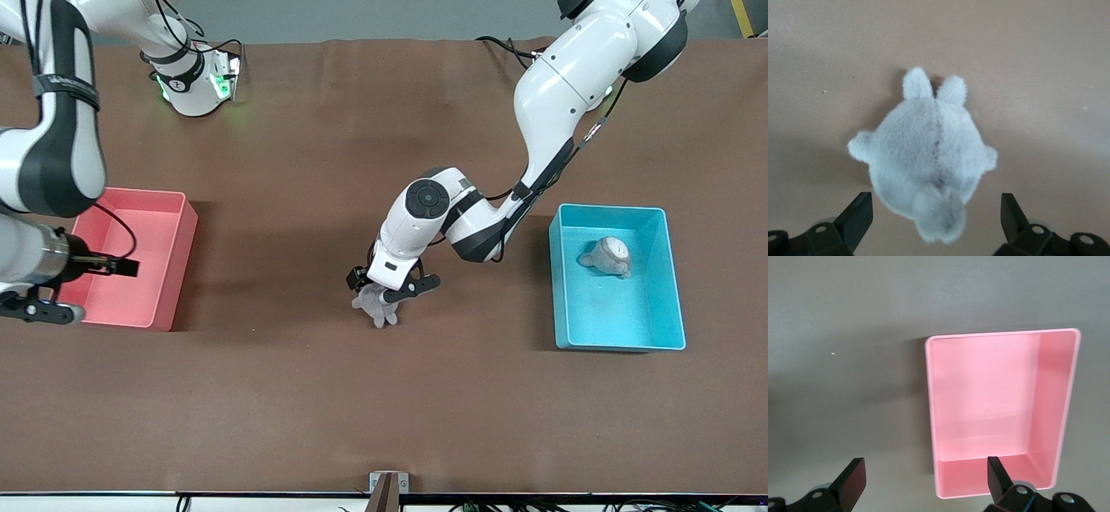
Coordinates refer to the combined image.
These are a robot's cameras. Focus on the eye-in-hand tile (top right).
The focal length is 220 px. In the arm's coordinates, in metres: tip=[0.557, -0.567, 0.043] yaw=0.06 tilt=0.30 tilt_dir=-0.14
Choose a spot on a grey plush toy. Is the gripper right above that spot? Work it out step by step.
Grey plush toy: pixel (928, 154)
Going straight down, the gripper lands at: (936, 205)
Error right in the picture ~ -0.006 m
Error up in the picture ~ 0.042 m
Picture right, in the arm's axes = (cos(yaw), sin(yaw)) = (cos(0.06), sin(0.06)) = (0.998, 0.060)
Picture up, in the arm's axes = (-sin(yaw), cos(yaw)) = (-0.060, 0.998)
Move = error right * picture right + error up * picture up = -0.006 * (0.998, 0.060) + 0.042 * (-0.060, 0.998) = (-0.009, 0.042) m
Target = tip + move = (0.557, -0.567) + (-0.009, 0.042) = (0.548, -0.525) m
Distance to move = sqrt((-0.009)**2 + 0.042**2) = 0.043 m
Lined up (within 0.02 m)? 0.043 >= 0.02, so no
